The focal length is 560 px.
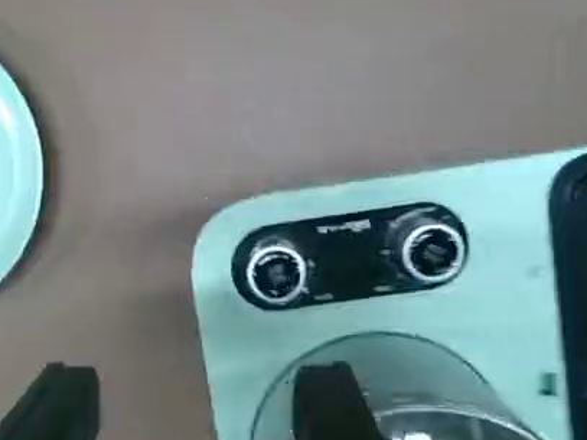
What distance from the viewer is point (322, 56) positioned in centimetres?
36.3

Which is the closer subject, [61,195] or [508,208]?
[508,208]

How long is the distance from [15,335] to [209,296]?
0.159 m

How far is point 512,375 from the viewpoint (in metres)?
0.339

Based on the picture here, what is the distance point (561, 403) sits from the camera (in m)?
0.344

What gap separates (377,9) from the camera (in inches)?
14.23

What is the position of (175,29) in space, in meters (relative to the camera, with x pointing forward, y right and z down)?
(0.355, -0.077, -0.125)

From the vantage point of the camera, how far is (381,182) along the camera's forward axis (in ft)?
1.052

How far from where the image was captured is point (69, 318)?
375 mm

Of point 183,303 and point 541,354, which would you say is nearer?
point 541,354

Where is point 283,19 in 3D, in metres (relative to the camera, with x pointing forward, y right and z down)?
(0.359, -0.007, -0.130)

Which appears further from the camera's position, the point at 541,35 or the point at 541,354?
the point at 541,35

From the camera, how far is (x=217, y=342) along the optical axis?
0.326 m

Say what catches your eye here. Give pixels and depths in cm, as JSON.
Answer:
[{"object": "cooking machine", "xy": [375, 287], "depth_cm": 32.7}]

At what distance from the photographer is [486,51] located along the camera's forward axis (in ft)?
1.210

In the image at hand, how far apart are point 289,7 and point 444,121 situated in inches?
4.93

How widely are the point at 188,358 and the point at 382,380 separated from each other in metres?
0.158

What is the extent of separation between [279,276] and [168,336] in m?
0.121
